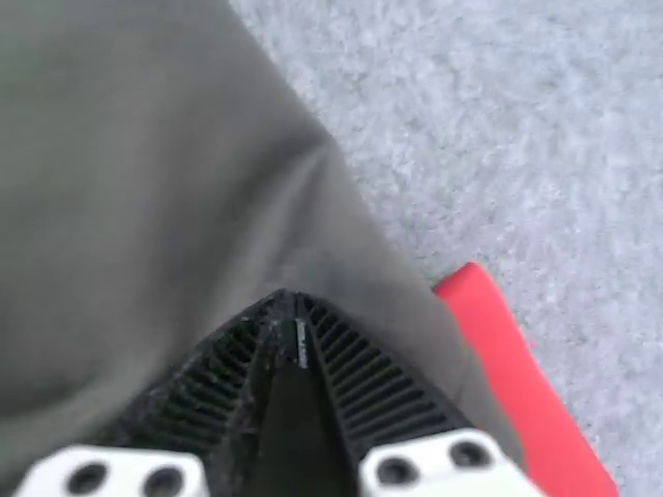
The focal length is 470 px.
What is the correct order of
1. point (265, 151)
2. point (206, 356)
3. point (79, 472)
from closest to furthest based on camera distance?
1. point (79, 472)
2. point (206, 356)
3. point (265, 151)

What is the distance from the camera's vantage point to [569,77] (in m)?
0.17

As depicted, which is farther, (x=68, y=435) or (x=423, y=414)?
(x=68, y=435)

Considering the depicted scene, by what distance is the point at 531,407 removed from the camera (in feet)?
0.55

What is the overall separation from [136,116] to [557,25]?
13.8 centimetres

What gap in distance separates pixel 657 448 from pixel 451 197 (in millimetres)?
200

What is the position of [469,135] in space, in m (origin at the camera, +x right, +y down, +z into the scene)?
(0.047, -0.035, 0.152)

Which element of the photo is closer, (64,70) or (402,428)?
(402,428)

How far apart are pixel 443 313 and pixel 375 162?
49 millimetres

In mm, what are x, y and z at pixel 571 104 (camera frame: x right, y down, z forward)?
(87, -50, 168)

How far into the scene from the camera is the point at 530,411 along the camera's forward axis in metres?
0.17

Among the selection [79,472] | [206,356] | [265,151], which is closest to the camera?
[79,472]

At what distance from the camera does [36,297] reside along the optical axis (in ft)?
0.35

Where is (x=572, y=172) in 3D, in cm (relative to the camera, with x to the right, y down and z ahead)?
(9.1, -2.6, 17.5)

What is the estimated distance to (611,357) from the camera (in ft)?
0.68

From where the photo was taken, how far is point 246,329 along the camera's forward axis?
11.3cm

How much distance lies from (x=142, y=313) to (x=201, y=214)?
2.8cm

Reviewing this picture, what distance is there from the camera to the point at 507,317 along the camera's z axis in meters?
0.16

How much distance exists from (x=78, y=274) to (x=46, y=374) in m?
0.02

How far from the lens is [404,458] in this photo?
0.245 ft

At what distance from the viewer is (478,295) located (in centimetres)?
15.1

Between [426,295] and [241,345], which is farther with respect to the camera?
[426,295]
